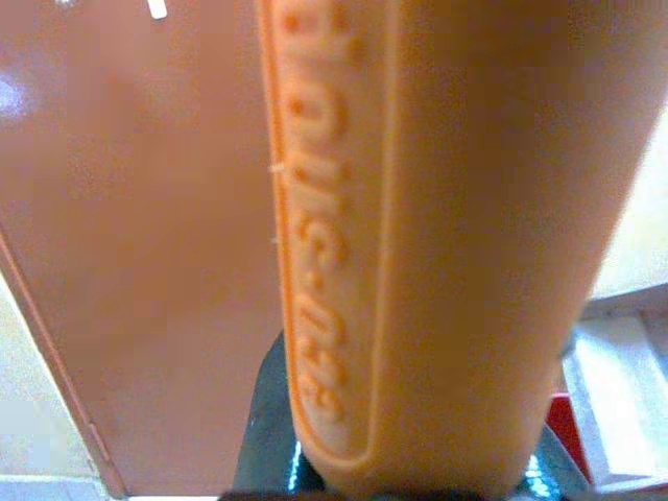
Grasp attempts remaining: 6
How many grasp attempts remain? 6 grasp attempts
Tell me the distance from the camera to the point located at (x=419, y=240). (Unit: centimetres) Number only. 5.3
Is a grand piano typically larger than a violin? Yes, a grand piano is typically much larger than a violin.
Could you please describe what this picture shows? A large orange object with raised characters along its side fills the foreground, in front of a glossy reddish-brown panel, with a dark object partly hidden behind it and white and red items at the right.
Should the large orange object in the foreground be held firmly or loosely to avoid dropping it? Firmly
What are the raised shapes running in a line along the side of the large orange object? Characters
